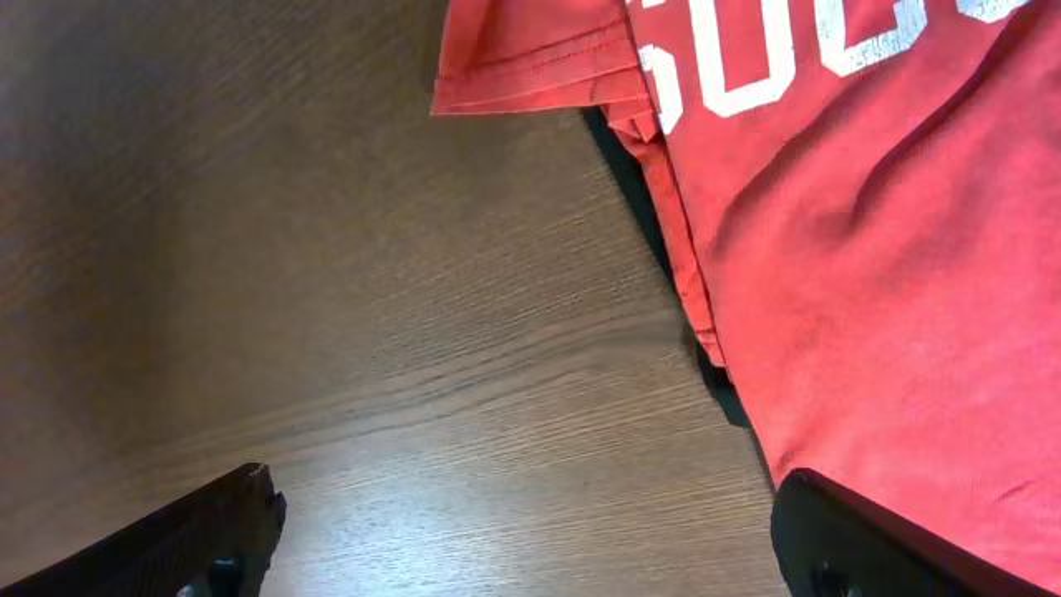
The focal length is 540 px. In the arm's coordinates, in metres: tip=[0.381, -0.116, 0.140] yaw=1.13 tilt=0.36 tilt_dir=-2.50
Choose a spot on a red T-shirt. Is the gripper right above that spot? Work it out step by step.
Red T-shirt: at (862, 284)
Going straight down, the gripper lands at: (635, 293)
Offset right in the picture ≈ 0.077 m
Offset up in the picture ≈ 0.017 m
Picture right, in the arm's axes = (cos(yaw), sin(yaw)) = (cos(1.13), sin(1.13)) = (0.427, 0.904)
Picture up, in the arm's axes = (-sin(yaw), cos(yaw)) = (-0.904, 0.427)
Move = offset right * picture right + offset up * picture up = 0.077 * (0.427, 0.904) + 0.017 * (-0.904, 0.427) = (0.018, 0.077) m
Target = tip + move = (0.381, -0.116) + (0.018, 0.077) = (0.399, -0.039) m
Length of the move = sqrt(0.018^2 + 0.077^2) = 0.079 m
Lined up (within 0.02 m)? 0.079 >= 0.02, so no
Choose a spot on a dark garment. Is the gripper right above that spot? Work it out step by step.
Dark garment: at (639, 186)
Going straight down, the gripper lands at: (635, 293)
Offset right in the picture ≈ 0.000 m
Offset up in the picture ≈ 0.045 m
Picture right, in the arm's axes = (cos(yaw), sin(yaw)) = (cos(1.13), sin(1.13)) = (0.427, 0.904)
Picture up, in the arm's axes = (-sin(yaw), cos(yaw)) = (-0.904, 0.427)
Move = offset right * picture right + offset up * picture up = 0.000 * (0.427, 0.904) + 0.045 * (-0.904, 0.427) = (-0.041, 0.019) m
Target = tip + move = (0.381, -0.116) + (-0.041, 0.019) = (0.340, -0.097) m
Length of the move = sqrt((-0.041)^2 + 0.019^2) = 0.045 m
Lined up (within 0.02 m)? 0.045 >= 0.02, so no
